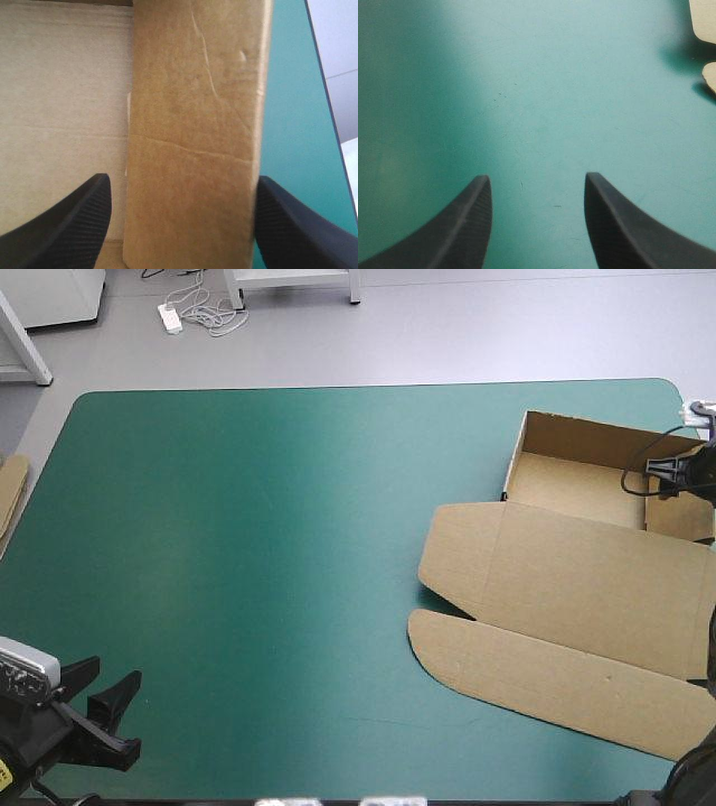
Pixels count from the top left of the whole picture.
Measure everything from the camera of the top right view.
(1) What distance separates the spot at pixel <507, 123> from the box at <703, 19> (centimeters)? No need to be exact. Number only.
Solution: 32
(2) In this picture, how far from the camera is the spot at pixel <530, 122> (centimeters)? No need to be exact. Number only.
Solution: 40
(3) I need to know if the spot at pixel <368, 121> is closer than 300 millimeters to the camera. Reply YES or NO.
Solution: NO
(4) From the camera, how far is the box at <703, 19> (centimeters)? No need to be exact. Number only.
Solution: 41
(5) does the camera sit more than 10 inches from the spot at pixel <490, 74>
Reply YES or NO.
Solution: YES
